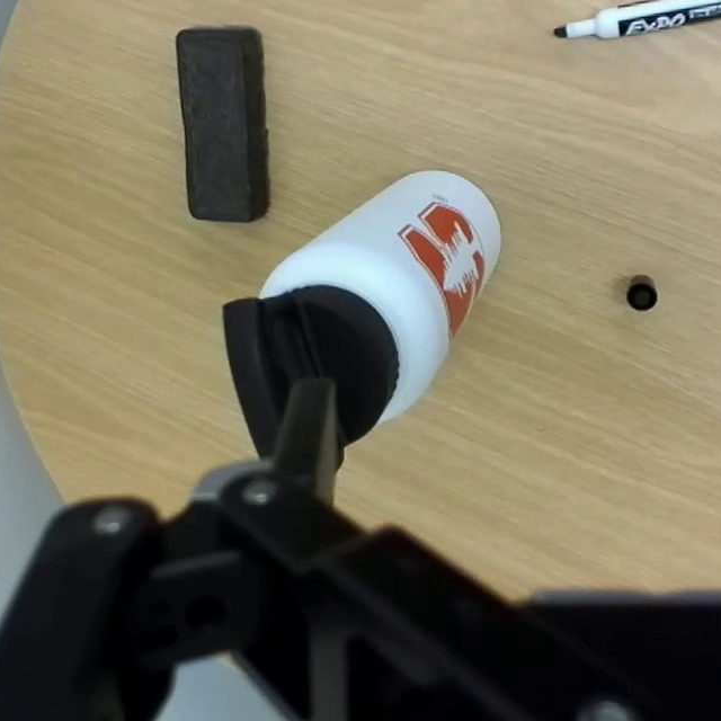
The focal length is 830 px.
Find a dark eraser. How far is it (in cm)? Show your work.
Pixel: (220, 124)
Edge pixels: (218, 27), (228, 222)
Size in pixels = √((228 − 218)² + (222 − 27)²) = 195 px
Actual size ≈ 12.6 cm
Depth = focal length × actual size ÷ size in pixels = 830 × 12.6 ÷ 195 = 53.6 cm
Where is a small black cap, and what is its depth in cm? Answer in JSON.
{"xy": [641, 292], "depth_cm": 51.5}
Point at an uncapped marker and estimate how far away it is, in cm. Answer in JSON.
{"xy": [667, 11], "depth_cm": 46.3}
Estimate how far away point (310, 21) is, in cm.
53.2
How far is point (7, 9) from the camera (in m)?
0.654
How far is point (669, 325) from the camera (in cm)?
53.8
